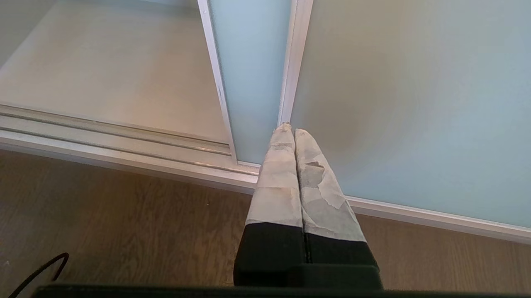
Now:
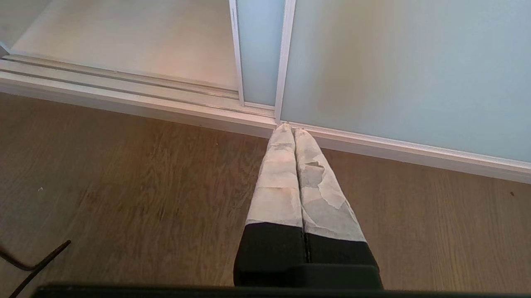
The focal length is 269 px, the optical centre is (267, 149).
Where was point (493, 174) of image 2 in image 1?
[517, 238]
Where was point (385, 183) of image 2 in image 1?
[395, 250]
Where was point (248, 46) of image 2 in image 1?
[239, 118]
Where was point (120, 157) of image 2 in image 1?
[99, 221]
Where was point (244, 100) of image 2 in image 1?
[238, 158]
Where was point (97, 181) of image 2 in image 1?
[72, 251]
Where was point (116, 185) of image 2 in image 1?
[94, 257]
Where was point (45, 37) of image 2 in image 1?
[15, 81]
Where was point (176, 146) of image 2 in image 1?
[161, 207]
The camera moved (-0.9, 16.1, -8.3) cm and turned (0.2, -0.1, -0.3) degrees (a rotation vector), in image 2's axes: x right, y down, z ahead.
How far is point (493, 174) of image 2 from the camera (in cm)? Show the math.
In image 1: (517, 238)
Lens distortion: small
Without the rotation = (517, 238) rotated by (-0.2, 0.1, 0.3) degrees = (518, 241)
Disparity in y = 241 - 174 = 67 px
Pixels from centre = 241 - 149 = 92 px
Depth = (focal length · move down - pixels from centre · move ahead) / disparity = (269 · 16.1 - 92 · (-8.3)) / 67 = (4330.9 - (-763.6)) / 67 = 5094.5 / 67 = 76.0 cm
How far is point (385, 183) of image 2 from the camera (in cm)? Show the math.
In image 1: (395, 250)
Lens distortion: small
Without the rotation = (395, 250) rotated by (-0.2, 0.1, 0.3) degrees = (395, 252)
Disparity in y = 252 - 183 = 69 px
Pixels from centre = 252 - 149 = 103 px
Depth = (focal length · move down - pixels from centre · move ahead) / disparity = (269 · 16.1 - 103 · (-8.3)) / 69 = (4330.9 - (-854.9)) / 69 = 5185.8 / 69 = 75.2 cm
